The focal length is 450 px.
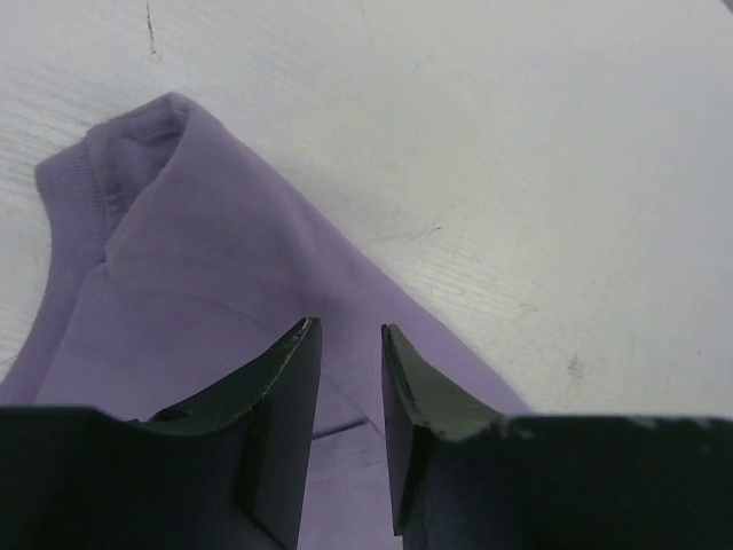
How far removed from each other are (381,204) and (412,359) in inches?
4.78

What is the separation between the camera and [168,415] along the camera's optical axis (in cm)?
7.3

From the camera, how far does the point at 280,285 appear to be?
7.56 inches

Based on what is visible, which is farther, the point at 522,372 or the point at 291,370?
the point at 522,372

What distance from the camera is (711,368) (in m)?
0.369

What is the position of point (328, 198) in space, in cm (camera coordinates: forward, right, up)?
(20.4, -1.6, 3.7)

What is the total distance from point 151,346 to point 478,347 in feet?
0.554

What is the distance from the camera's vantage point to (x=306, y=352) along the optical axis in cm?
12.0

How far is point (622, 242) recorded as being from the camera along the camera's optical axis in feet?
0.963

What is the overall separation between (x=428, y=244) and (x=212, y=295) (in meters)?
0.108

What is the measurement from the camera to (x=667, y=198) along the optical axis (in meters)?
0.305

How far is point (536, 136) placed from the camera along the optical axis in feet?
0.811

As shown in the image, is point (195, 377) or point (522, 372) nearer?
point (195, 377)

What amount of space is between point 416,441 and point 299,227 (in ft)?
0.500

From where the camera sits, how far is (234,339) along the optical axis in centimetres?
19.1

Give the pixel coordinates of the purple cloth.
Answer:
(206, 287)

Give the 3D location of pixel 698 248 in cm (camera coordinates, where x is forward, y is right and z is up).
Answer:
(33.0, 24.8, 2.4)

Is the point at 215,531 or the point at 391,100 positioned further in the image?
the point at 391,100
